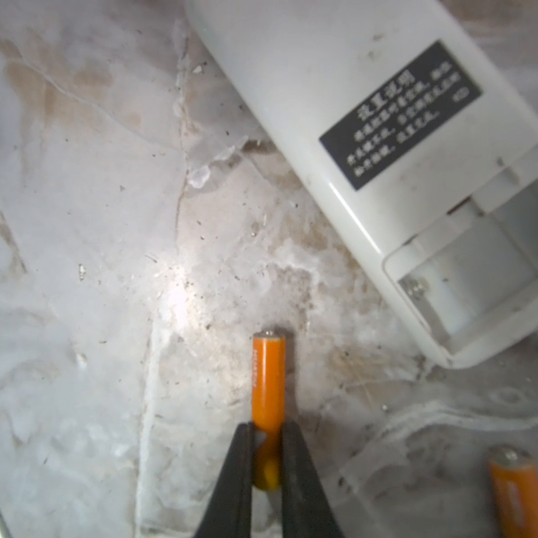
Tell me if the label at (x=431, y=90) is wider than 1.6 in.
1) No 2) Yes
1)

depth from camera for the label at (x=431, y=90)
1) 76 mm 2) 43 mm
1)

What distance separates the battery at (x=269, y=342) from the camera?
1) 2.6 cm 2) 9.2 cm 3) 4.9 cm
2)

